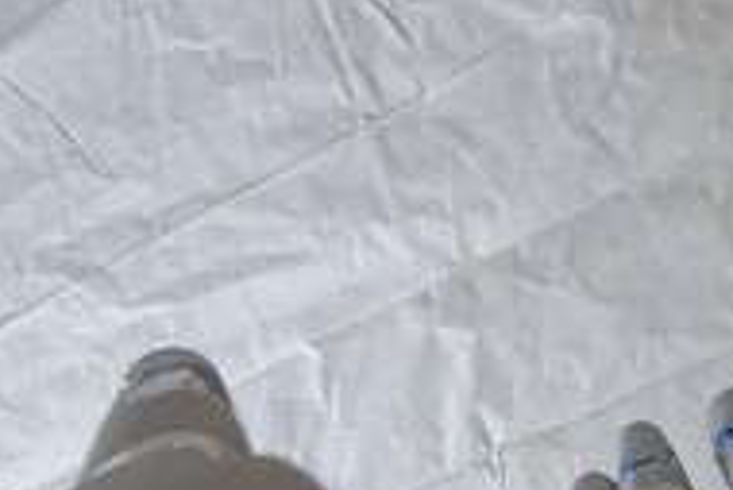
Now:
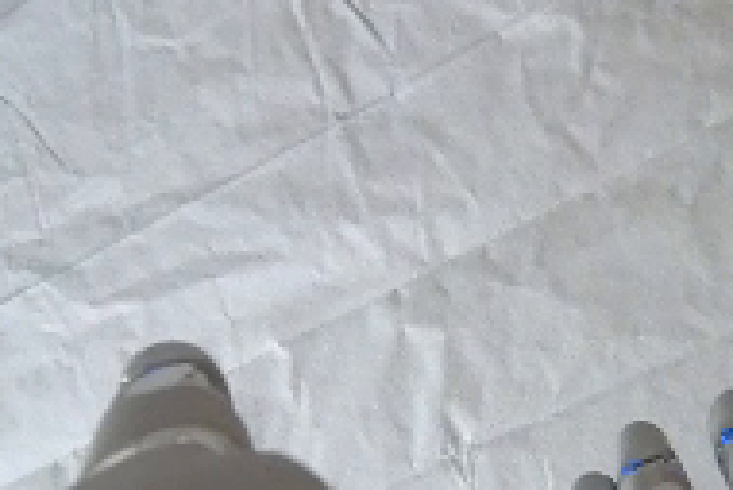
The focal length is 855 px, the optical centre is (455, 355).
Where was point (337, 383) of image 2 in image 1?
[368, 384]
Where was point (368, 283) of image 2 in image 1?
[398, 284]
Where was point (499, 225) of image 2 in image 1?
[529, 225]
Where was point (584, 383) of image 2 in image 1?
[616, 383]
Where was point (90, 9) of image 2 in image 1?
[120, 13]
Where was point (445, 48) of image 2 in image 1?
[474, 48]
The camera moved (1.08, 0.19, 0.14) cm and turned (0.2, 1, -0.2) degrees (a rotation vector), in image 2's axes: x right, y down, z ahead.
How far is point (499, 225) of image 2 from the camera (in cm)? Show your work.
Same point in image 1: (529, 225)
Lens distortion: small, but non-square pixels can throw off triangulation
Depth by eye ~ 57.4 cm
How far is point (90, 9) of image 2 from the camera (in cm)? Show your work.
Same point in image 1: (120, 13)
Lens distortion: small, but non-square pixels can throw off triangulation
Depth by eye ~ 66.9 cm
